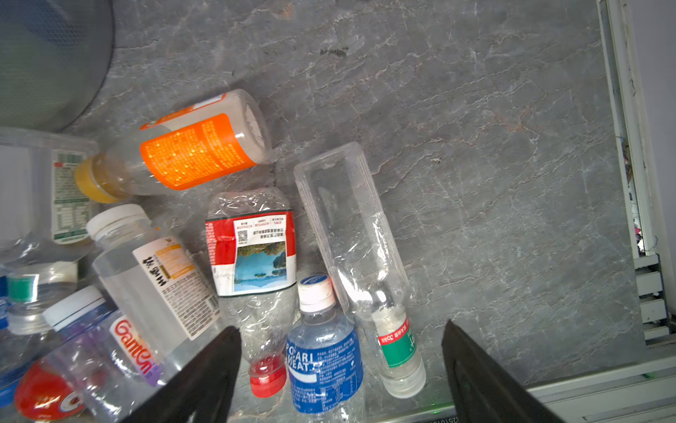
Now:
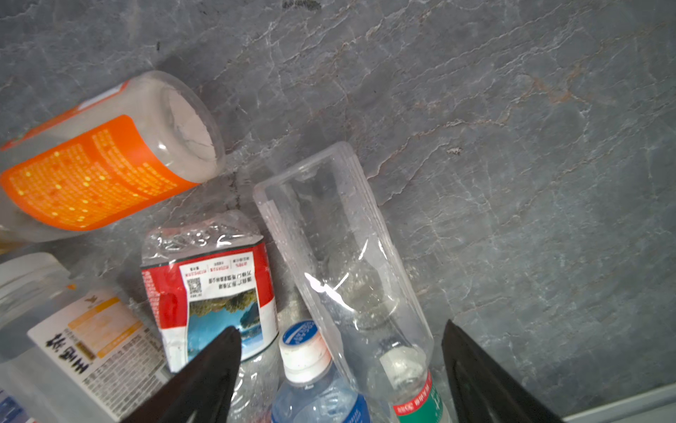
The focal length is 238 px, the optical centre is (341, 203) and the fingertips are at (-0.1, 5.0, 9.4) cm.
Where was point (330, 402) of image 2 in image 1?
[331, 330]
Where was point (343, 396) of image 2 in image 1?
[341, 326]
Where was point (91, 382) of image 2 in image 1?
[167, 294]
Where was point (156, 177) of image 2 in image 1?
[233, 154]
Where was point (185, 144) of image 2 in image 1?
[253, 136]
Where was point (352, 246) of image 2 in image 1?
[356, 224]
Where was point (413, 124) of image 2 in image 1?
[406, 139]
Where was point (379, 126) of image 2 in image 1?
[381, 138]
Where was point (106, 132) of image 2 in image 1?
[211, 123]
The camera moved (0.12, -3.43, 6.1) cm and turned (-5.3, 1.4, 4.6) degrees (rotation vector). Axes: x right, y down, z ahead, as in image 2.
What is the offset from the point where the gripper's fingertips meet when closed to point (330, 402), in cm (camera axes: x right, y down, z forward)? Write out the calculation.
In image 1: (331, 330)
Lens distortion: small
With the camera's turn undone = (331, 330) rotated by (5.3, -1.4, -4.6) degrees = (335, 304)
Parallax in y = 304 - 402 = -98 px
Pixels from centre = 304 - 203 = 101 px
Depth = (focal length × move down - pixels from centre × move ahead) / parallax = (238 × (-3.43) - 101 × 6.1) / (-98) = (-816.34 - 616.1) / (-98) = -1432.44 / (-98) = 14.6 cm
Right of the camera ≈ -0.7 cm
Down from the camera ≈ 11.5 cm
From the fingertips = (right, down, depth) - fingertips = (-0.7, 11.5, 14.6) - (-0.1, 5.0, 9.4) = (-0.6, 6.5, 5.2) cm
If I closed now, would that point be between the fingertips? no
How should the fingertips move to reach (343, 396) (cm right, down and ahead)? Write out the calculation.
In image 1: (341, 326)
Lens distortion: small
With the camera's turn undone = (341, 326) rotated by (5.3, -1.4, -4.6) degrees = (344, 299)
Parallax in y = 299 - 396 = -97 px
Pixels from centre = 299 - 203 = 96 px
Depth = (focal length × move down - pixels from centre × move ahead) / parallax = (238 × (-3.43) - 96 × 6.1) / (-97) = (-816.34 - 585.6) / (-97) = -1401.94 / (-97) = 14.5 cm
Right of the camera ≈ 0.1 cm
Down from the camera ≈ 11.0 cm
From the fingertips = (right, down, depth) - fingertips = (0.1, 11.0, 14.5) - (-0.1, 5.0, 9.4) = (0.2, 6.0, 5.1) cm
If I closed now, would that point be between the fingertips? no
